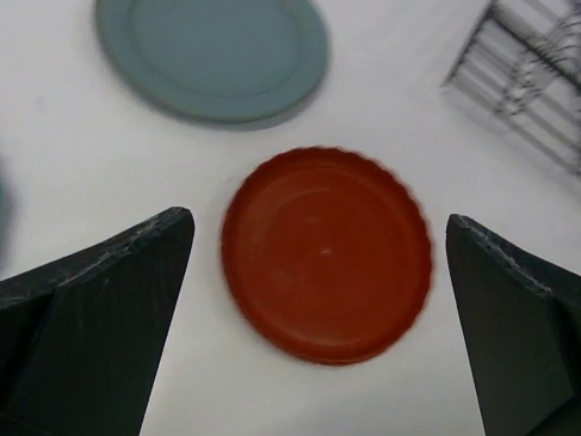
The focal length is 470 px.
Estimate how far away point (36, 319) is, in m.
0.07
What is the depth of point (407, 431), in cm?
33.9
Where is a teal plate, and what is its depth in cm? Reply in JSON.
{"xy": [211, 34], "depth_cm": 45.0}
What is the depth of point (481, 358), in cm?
11.3
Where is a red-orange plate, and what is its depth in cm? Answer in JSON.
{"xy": [326, 244], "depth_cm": 38.8}
